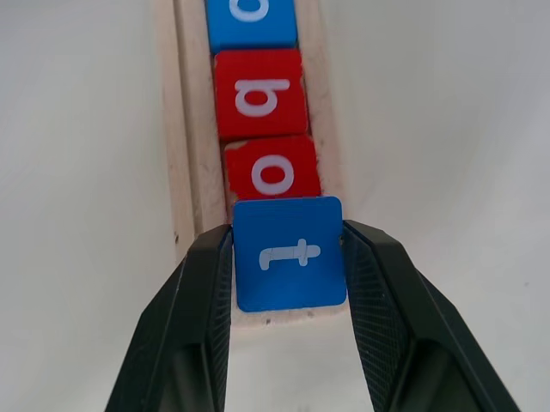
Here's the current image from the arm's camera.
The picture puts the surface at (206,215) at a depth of 4.3 inches.
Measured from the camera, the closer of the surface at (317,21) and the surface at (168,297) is the surface at (168,297).
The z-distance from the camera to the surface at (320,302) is 3.8 inches.
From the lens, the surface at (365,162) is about 4.8 inches away.
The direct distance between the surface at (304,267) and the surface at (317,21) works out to 3.4 inches.
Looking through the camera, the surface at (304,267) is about 3.8 inches away.
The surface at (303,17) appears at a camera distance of 4.6 inches.
